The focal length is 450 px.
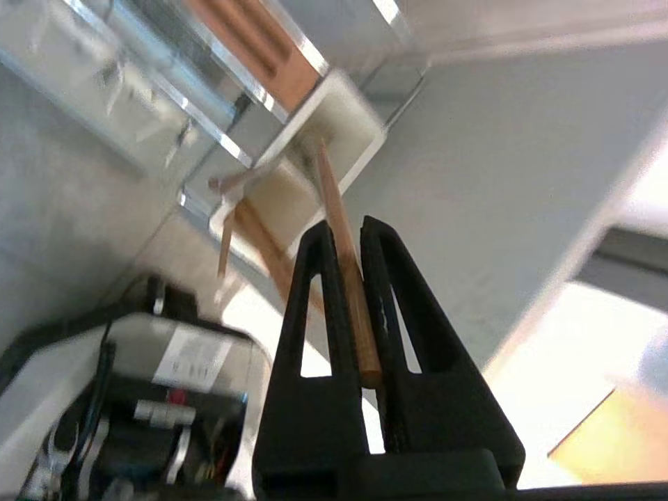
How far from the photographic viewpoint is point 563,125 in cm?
28.2

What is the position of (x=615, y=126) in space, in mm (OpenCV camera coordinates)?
(157, -69, 258)

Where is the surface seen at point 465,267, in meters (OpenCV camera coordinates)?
(0.078, 0.010, 0.274)

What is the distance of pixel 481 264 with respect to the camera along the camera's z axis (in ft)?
0.878

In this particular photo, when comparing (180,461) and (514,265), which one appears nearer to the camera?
(514,265)

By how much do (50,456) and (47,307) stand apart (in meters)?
0.286

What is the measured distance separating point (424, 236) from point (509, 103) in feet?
0.375

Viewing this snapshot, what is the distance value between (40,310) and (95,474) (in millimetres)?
319

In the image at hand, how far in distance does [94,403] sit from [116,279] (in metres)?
0.284

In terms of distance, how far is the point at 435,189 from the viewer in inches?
12.87

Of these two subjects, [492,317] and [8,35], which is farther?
[8,35]

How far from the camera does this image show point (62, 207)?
803 mm

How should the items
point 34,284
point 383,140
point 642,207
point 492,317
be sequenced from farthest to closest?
point 34,284
point 642,207
point 383,140
point 492,317

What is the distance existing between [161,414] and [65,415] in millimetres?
143

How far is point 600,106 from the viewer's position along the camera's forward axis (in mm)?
271

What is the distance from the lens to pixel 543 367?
1165 mm

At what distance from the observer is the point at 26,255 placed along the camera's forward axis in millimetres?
792

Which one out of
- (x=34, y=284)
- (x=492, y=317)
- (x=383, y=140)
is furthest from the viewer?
(x=34, y=284)

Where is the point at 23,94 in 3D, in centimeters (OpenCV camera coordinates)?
(-52.4, -26.4, 73.4)

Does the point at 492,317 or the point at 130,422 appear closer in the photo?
the point at 492,317

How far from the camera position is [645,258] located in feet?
2.058

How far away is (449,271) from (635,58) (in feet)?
0.546

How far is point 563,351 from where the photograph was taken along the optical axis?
3.594ft
